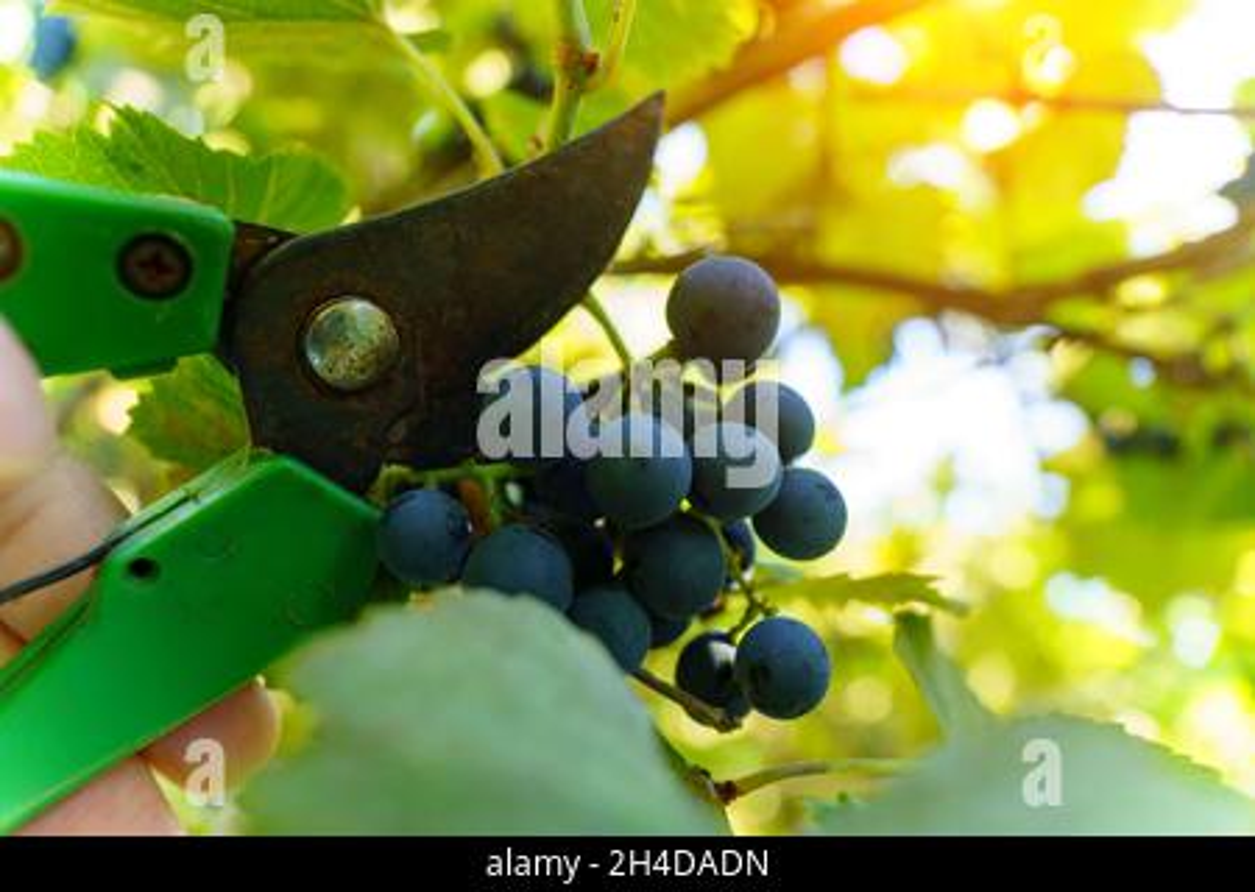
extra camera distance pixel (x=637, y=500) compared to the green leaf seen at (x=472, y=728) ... 1.7 in
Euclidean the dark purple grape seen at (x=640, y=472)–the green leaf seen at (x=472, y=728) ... 2.1 in
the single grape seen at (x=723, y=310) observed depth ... 11.3 in
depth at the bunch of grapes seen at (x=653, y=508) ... 10.8 in
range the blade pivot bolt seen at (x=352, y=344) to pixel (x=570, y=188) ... 1.4 in
